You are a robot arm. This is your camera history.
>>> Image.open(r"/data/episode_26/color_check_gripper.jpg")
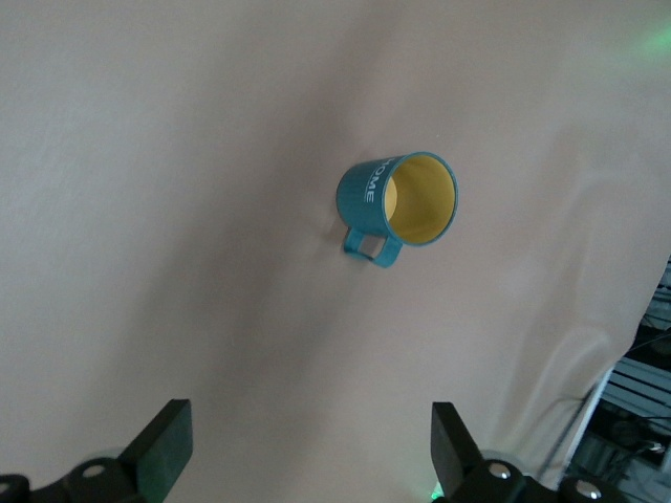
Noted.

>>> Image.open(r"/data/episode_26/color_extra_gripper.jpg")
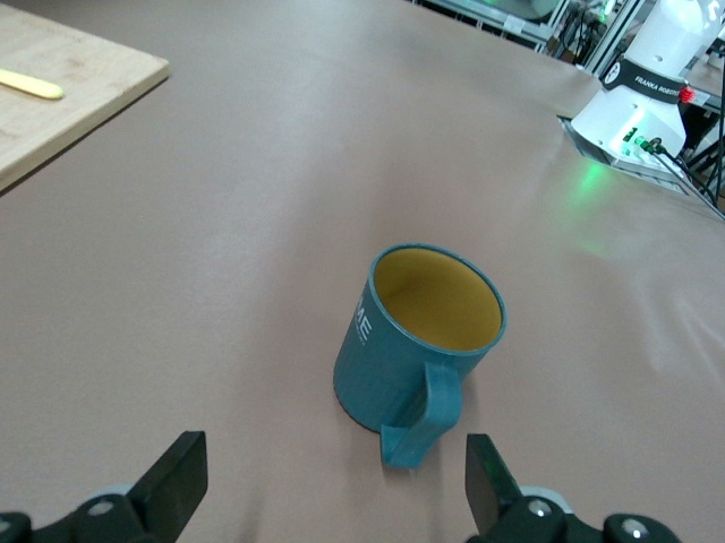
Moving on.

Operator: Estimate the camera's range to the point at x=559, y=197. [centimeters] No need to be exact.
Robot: 61 centimeters
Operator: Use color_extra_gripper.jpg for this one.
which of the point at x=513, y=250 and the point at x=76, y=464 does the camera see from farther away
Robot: the point at x=513, y=250
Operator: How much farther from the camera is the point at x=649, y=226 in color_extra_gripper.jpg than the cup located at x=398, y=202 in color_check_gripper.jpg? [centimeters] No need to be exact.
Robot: 20 centimeters
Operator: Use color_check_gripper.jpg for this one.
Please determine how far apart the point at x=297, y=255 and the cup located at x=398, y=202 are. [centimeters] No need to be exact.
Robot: 12 centimeters
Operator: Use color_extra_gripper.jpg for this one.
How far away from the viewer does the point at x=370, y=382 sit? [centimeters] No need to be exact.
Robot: 24 centimeters
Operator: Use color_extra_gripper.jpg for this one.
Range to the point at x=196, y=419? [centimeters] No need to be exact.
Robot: 24 centimeters
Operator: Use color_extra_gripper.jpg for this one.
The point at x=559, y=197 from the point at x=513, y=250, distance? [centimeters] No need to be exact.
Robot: 20 centimeters
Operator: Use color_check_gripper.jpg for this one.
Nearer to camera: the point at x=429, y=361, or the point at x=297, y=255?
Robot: the point at x=297, y=255
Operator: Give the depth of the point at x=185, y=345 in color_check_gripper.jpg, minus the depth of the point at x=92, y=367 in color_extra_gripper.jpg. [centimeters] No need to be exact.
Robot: 12 centimeters
